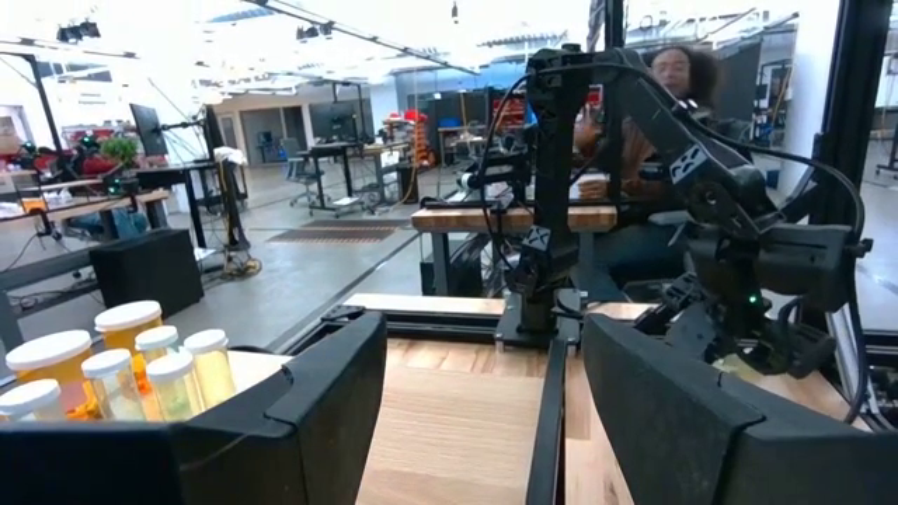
### To centre the pale yellow bottle located at [206, 342] in the frame, would a right or left pan of the camera help?
A: right B: left
B: left

### If the camera image were accidentally flipped horizontally twice, which side of the gripper would the white cap located at [132, 314] be on, left or right?
A: left B: right
A: left

